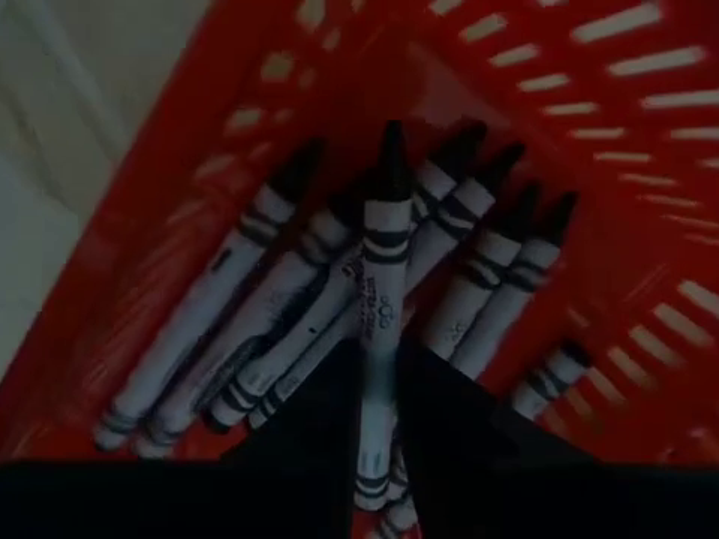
- What's the spatial distance between the spot at 548,93 and the red basket seen at 689,225 in cm? Round it. Spell it out.
- Four centimetres.
- What's the spatial distance between the spot at 586,443 and the spot at 129,93 in cm? Round it. Spell it out.
- Twelve centimetres.
- What's the spatial distance between the crayon seen at 373,324 and the spot at 128,294 in cm? Round it. Spell it out.
- Five centimetres.
- What's the spatial distance between the spot at 192,316 and the spot at 370,286 in cm? Round it. Spell it out.
- Four centimetres.
- Need depth of the spot at 128,294 from the camera. In cm, please. Round it. Spell it out.
- Ten centimetres.
- does the camera sit more than 20 centimetres from the red basket seen at 689,225
Yes or no?
- No.
